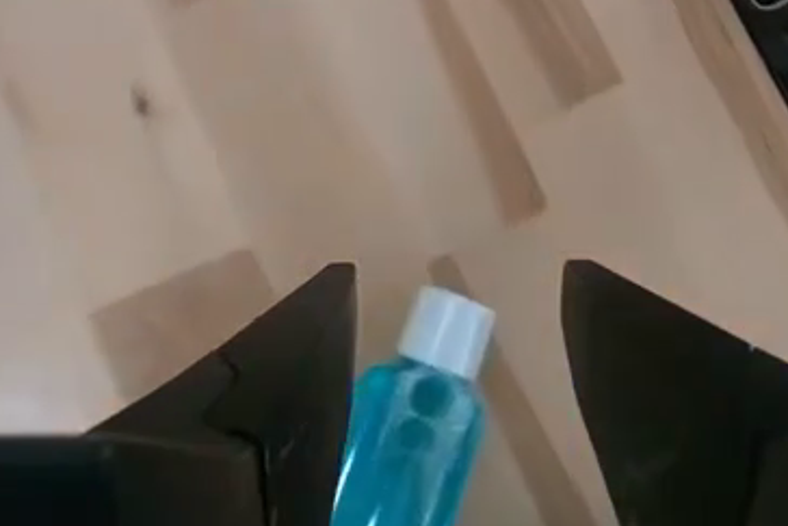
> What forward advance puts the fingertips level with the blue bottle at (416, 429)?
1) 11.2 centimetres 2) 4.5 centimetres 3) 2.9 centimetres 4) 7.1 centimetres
2)
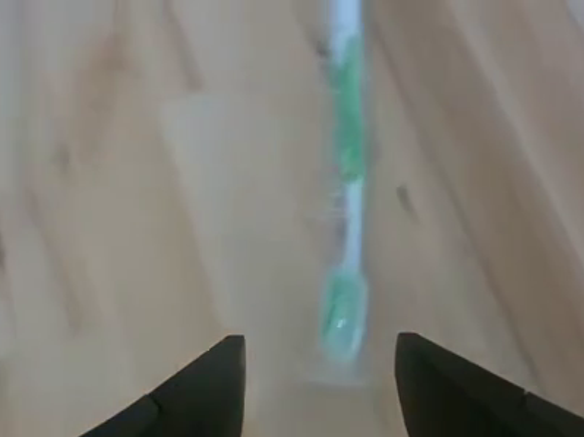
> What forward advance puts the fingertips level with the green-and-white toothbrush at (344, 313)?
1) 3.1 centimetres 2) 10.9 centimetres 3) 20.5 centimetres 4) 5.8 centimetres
4)
